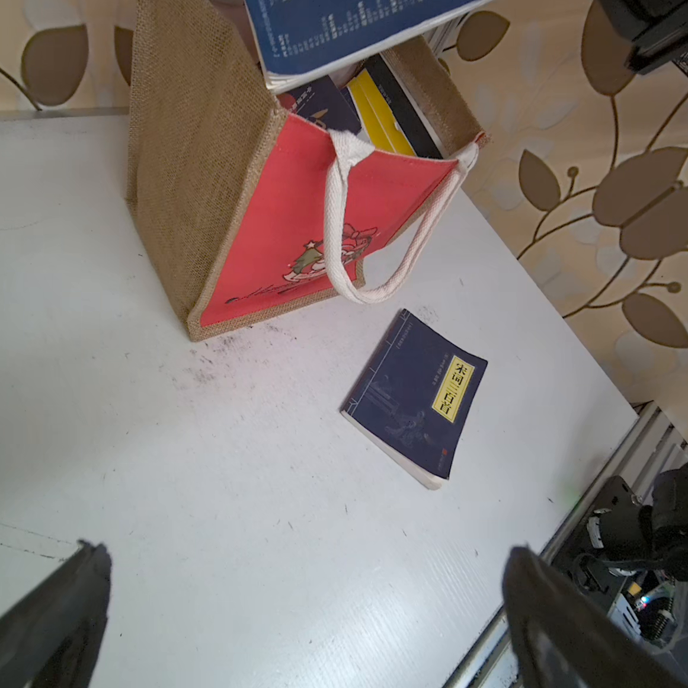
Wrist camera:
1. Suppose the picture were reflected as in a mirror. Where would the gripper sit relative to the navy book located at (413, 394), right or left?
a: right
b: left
a
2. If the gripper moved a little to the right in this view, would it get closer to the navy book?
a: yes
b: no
a
